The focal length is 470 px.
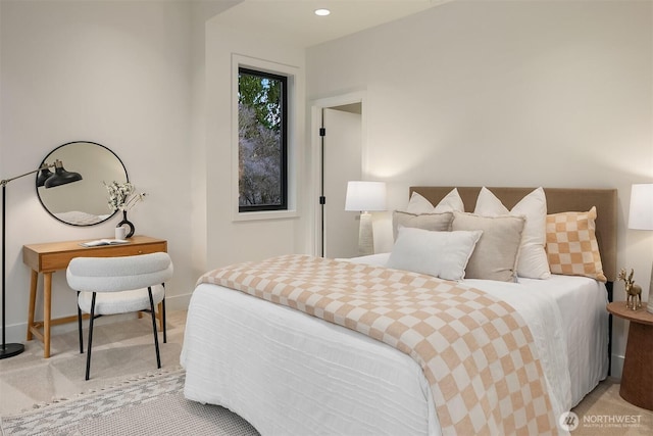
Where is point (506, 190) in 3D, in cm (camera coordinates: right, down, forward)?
(126, -19, 329)

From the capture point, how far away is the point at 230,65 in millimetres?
4348

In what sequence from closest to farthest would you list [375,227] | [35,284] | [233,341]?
[233,341] → [35,284] → [375,227]

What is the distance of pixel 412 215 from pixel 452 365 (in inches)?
69.5

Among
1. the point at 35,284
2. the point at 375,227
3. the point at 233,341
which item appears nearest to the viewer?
the point at 233,341

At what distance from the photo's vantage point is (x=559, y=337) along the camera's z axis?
2.22 meters

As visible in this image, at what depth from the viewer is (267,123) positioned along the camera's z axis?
4871 mm

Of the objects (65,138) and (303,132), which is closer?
(65,138)

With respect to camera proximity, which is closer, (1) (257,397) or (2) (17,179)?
(1) (257,397)

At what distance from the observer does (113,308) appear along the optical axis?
2.92 m

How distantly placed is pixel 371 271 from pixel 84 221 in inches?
103

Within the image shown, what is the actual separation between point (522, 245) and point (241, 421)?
1.87m

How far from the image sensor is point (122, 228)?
382 centimetres

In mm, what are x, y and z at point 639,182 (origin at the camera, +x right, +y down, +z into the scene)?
(1833, -209, 2754)

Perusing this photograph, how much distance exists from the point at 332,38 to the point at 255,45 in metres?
0.75

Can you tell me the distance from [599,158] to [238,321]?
93.8 inches

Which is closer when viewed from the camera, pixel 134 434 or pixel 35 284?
pixel 134 434

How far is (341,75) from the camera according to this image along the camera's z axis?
15.1 ft

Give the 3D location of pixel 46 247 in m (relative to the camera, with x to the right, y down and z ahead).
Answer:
(-2.05, 0.22, 3.43)

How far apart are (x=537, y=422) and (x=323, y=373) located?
847mm

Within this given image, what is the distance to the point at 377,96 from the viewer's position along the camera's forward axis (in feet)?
14.0

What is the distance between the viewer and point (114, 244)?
3586 mm

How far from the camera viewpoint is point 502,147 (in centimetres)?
339
